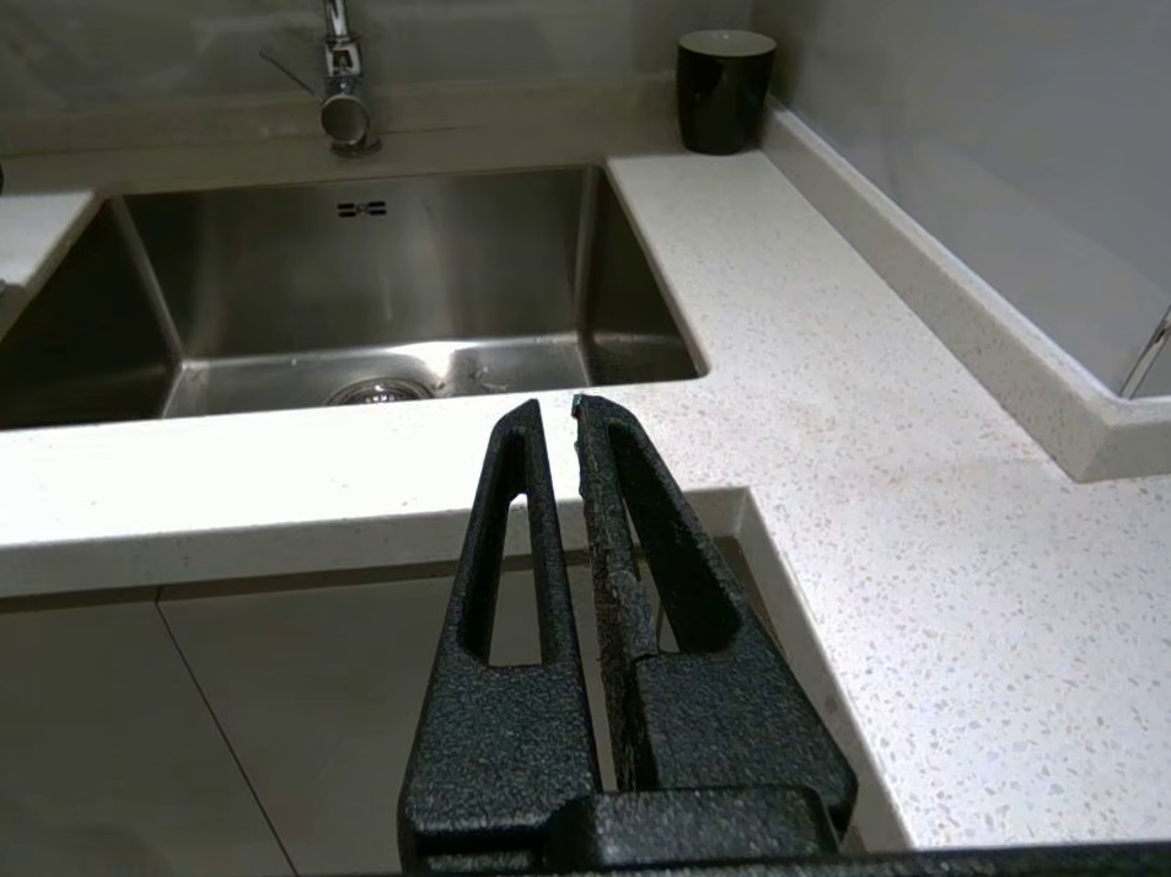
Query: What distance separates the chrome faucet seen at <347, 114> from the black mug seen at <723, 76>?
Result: Approx. 0.359 m
